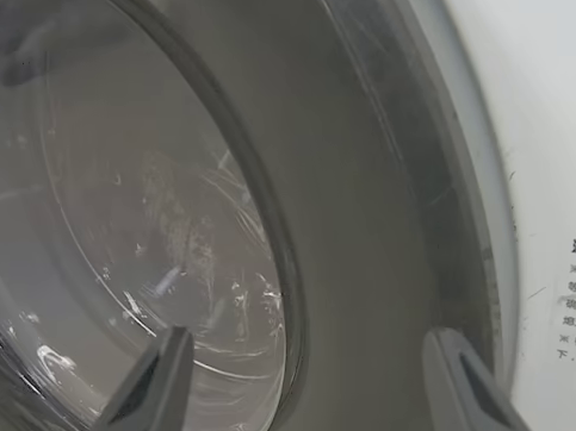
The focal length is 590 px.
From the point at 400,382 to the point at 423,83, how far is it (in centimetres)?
9.4

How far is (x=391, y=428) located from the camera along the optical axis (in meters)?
0.191

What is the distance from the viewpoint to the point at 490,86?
0.171 m

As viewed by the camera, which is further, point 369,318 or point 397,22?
point 369,318

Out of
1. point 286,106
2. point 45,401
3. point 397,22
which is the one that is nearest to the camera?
point 397,22

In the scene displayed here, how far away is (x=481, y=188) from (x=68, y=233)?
0.294 meters

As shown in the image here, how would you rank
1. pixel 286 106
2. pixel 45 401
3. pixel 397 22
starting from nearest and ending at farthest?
pixel 397 22, pixel 286 106, pixel 45 401

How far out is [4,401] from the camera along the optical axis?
15.64 inches

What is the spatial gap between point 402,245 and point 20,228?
1.012 feet

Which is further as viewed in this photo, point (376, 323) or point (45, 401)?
point (45, 401)

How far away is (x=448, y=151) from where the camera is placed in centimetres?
15.4

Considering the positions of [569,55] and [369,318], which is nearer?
[569,55]

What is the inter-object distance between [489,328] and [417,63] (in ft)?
0.255

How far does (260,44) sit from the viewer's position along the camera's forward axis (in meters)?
0.169

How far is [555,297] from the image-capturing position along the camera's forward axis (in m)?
0.182

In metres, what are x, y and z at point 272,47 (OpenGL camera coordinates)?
(-0.004, 0.047, -0.167)

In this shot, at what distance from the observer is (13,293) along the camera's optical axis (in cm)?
40.1

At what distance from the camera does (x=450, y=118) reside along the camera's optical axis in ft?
0.507

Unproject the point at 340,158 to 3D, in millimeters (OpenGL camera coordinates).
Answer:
(16, 16, -167)

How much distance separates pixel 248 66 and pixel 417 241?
72 mm

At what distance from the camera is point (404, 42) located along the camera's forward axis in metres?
0.150

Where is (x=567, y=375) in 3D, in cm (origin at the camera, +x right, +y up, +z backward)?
(9.4, -5.4, -18.9)

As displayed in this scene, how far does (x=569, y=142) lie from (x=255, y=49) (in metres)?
0.093
